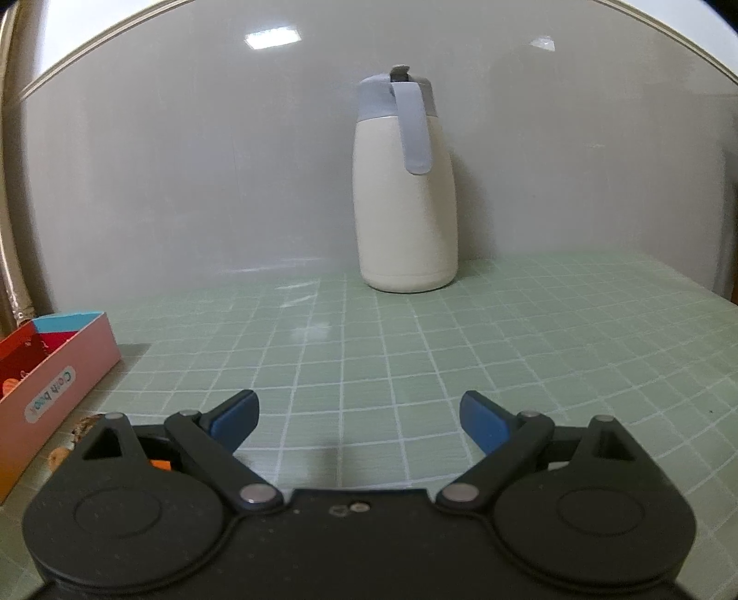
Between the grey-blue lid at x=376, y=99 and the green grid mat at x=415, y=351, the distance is two hundred seventy-three millimetres.
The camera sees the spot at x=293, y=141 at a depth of four hundred forty-seven millimetres.
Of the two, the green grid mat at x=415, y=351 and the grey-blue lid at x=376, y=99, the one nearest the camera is the green grid mat.
